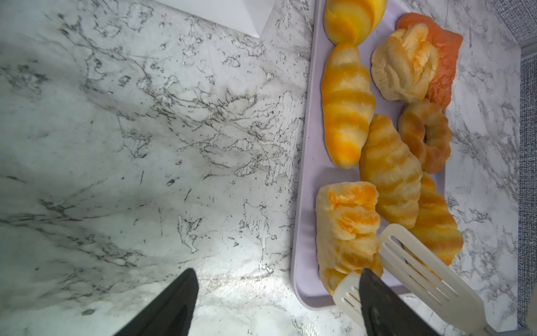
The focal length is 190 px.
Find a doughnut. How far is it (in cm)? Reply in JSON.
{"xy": [429, 120], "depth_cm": 28.0}
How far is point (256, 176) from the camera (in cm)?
18.4
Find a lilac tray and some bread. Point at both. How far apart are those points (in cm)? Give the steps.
Lilac tray: pixel (319, 173), depth ≈ 21.3 cm
Bread: pixel (390, 167), depth ≈ 21.2 cm
Difference in the image plane ≈ 8.0 cm
Depth difference = 21.3 - 21.2 = 0.1 cm
Straight-line distance = √(difference in the image plane² + depth difference²) = √(8.0² + 0.1²) = 8.0 cm
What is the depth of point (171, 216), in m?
0.152
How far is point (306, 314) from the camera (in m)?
0.200
